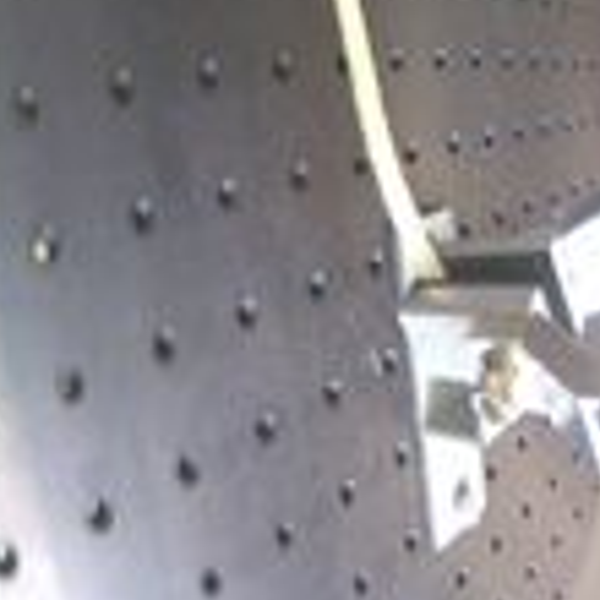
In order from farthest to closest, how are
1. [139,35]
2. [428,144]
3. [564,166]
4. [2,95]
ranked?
[564,166]
[428,144]
[139,35]
[2,95]

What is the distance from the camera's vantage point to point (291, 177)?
0.541 ft

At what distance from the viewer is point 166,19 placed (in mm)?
140

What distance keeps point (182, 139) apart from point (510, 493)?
0.562 feet

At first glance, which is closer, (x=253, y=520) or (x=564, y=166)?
(x=253, y=520)

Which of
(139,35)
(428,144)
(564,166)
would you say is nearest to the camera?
(139,35)

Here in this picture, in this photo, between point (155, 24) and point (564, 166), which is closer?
point (155, 24)

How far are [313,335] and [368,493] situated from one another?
4.4 cm

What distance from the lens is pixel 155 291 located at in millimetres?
138

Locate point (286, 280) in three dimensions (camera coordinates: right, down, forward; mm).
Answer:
(-4, -4, 161)

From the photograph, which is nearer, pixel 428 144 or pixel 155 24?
pixel 155 24

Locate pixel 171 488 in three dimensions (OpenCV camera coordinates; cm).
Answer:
(-3.2, 3.5, 13.9)

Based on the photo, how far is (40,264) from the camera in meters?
0.121

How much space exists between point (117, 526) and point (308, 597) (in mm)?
62

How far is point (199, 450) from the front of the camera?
0.144 metres

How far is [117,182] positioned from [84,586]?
72 millimetres

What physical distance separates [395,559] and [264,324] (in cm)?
7.8

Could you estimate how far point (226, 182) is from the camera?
15.1 cm

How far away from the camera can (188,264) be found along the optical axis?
143mm

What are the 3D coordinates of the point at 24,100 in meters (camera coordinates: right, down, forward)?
(-0.062, -0.034, 0.119)

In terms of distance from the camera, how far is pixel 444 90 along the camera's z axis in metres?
0.206

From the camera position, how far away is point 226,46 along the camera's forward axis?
0.151m
